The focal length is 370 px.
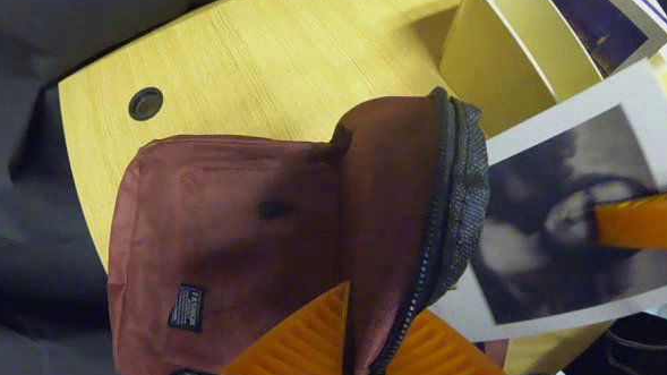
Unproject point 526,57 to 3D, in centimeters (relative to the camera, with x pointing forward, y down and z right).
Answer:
(27.1, -13.0, 17.5)

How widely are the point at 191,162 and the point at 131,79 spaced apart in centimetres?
23.6

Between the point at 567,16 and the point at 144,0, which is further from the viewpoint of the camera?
the point at 144,0

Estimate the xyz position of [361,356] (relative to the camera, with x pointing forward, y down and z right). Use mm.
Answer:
(98, 58, 8)

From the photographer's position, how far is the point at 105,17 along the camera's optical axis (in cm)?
34.1

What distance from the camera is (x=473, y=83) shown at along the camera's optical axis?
381 mm

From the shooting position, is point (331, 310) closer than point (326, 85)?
Yes

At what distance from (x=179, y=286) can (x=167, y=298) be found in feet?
0.064

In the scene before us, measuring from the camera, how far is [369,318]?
11.2 centimetres

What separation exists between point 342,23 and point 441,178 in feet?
1.399

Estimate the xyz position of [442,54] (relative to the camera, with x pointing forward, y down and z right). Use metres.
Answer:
(0.415, -0.191, 0.139)

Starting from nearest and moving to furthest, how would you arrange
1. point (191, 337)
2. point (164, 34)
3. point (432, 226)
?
1. point (432, 226)
2. point (191, 337)
3. point (164, 34)

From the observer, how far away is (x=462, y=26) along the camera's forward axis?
0.336 meters

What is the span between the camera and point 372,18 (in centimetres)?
45.7

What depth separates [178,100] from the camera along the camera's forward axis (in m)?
0.425

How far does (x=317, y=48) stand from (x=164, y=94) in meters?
0.219

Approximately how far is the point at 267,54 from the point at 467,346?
0.447m

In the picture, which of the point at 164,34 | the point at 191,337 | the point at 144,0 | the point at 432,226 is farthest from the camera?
the point at 164,34

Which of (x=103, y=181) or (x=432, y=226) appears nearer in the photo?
(x=432, y=226)

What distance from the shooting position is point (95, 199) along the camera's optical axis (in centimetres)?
38.7

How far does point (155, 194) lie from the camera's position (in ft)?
1.030

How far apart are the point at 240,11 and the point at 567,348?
2.288 feet

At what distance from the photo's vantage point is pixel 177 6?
1.343ft
